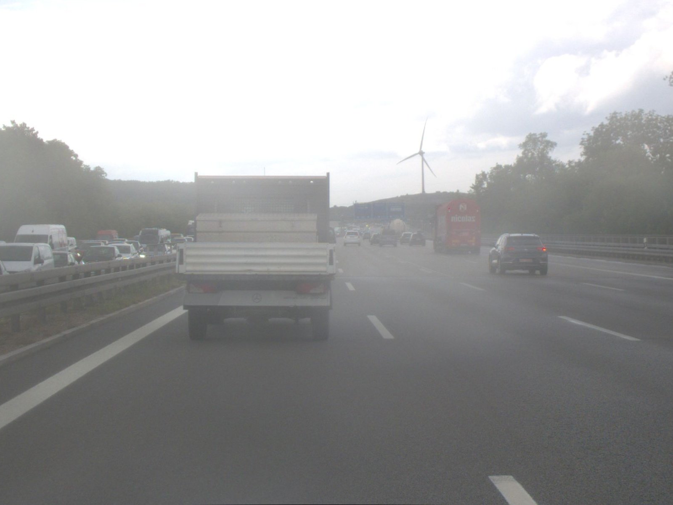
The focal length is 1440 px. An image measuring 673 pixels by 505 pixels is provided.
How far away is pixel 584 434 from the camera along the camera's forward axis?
11.0 meters

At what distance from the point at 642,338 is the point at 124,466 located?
12.7 metres

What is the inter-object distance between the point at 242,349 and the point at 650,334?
23.3 feet

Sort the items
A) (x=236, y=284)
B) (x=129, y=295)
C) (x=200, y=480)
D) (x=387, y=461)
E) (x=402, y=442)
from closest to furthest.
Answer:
(x=200, y=480) < (x=387, y=461) < (x=402, y=442) < (x=236, y=284) < (x=129, y=295)

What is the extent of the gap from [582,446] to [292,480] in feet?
8.18

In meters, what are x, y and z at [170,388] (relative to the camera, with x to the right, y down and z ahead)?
(-1.61, 1.31, 13.98)

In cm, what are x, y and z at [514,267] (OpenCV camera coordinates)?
(645, 52, 5240)

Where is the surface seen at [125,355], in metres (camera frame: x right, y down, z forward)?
(-2.58, 1.25, 17.55)

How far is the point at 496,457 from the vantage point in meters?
9.69

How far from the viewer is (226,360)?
17040 mm

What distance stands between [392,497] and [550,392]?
578 cm

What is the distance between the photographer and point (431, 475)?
8978mm

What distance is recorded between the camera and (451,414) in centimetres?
1196

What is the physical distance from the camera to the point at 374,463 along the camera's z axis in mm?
9335

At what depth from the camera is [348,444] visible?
10.4 meters

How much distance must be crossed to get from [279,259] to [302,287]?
0.59 m

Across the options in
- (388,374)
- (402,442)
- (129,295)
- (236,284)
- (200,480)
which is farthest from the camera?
(129,295)

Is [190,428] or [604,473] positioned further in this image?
[190,428]

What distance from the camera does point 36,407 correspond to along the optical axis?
1233 cm

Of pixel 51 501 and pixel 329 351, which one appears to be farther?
pixel 329 351

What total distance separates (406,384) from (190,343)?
4.48 metres

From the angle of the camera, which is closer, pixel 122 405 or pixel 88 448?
pixel 88 448

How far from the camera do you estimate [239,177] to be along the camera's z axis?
20061 millimetres
